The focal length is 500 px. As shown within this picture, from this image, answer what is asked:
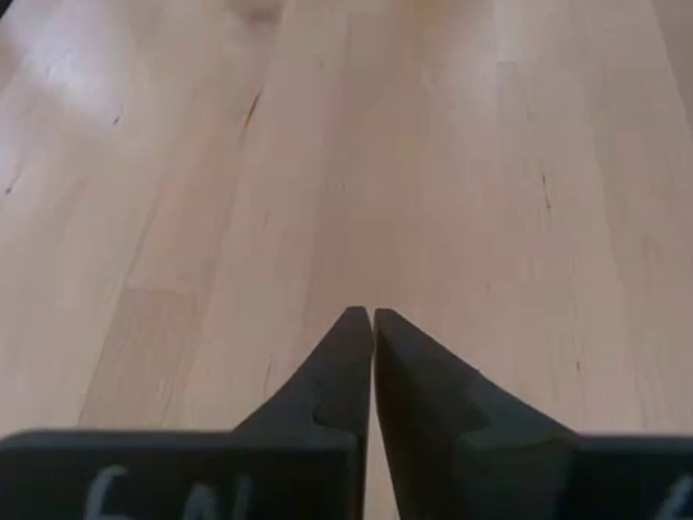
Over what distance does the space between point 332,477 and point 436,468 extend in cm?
3.8

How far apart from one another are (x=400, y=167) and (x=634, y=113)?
0.128 metres

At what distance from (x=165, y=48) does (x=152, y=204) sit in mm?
138

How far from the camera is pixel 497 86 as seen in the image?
0.957ft

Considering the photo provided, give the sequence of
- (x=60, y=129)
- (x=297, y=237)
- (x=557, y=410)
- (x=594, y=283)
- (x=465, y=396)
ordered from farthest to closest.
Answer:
(x=60, y=129) > (x=297, y=237) > (x=594, y=283) > (x=557, y=410) > (x=465, y=396)

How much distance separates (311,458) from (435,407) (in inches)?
1.46

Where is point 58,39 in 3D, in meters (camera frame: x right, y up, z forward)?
(-0.216, 0.166, 0.362)

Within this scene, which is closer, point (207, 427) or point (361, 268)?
point (207, 427)

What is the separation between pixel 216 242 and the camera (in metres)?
0.255

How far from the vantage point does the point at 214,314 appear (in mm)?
234

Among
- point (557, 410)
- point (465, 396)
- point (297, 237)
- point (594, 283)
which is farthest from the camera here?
point (297, 237)

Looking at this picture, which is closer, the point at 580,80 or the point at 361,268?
the point at 361,268

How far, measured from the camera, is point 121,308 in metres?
0.240

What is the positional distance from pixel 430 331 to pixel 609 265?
3.41 inches

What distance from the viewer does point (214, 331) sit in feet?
0.753

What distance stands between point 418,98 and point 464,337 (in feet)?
0.486

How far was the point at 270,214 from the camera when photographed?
260mm

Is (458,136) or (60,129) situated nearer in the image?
(458,136)

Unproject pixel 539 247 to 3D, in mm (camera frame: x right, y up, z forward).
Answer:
(90, 6, 236)

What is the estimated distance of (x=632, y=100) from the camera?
277 mm

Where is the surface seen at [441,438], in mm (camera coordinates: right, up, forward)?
(13, -24, 67)

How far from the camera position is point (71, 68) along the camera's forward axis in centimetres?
34.2

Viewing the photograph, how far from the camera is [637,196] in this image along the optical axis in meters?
0.246
